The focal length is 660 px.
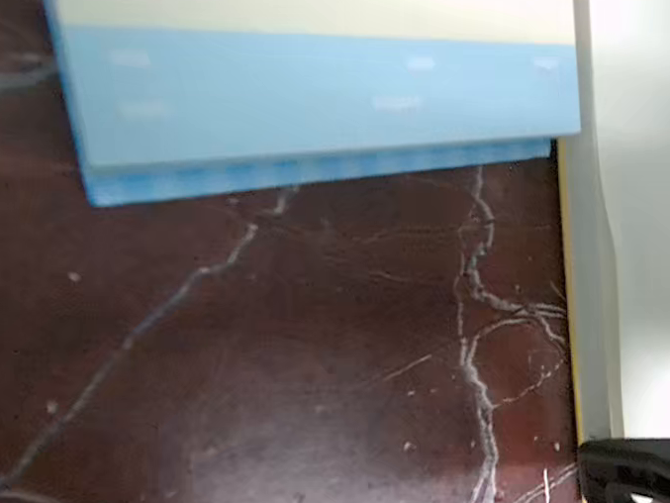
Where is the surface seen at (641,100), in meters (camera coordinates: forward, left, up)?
(0.146, -0.071, 0.034)

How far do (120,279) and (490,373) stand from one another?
0.08 meters

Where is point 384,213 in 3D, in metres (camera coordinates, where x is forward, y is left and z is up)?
(0.138, -0.011, 0.007)

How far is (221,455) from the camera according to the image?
128 mm

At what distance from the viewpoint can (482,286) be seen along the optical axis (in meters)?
0.15

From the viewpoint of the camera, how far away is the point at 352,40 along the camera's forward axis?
0.386ft

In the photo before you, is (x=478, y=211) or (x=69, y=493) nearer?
(x=69, y=493)

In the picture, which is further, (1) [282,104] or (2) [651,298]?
(2) [651,298]

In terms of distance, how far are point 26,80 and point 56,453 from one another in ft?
0.17

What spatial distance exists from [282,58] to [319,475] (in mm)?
72

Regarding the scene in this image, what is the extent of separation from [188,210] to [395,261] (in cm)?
3.9

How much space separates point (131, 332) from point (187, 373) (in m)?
0.01

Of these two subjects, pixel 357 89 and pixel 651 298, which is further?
pixel 651 298

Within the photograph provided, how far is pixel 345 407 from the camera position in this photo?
13.7 centimetres

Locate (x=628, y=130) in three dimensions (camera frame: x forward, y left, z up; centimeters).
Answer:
(14.5, -6.8, 2.7)

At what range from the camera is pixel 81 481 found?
120 millimetres

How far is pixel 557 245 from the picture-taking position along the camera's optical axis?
6.17 inches

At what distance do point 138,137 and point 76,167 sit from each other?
16mm

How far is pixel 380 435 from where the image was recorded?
0.458ft

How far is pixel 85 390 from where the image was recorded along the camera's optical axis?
0.12 meters

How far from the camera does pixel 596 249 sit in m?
0.15
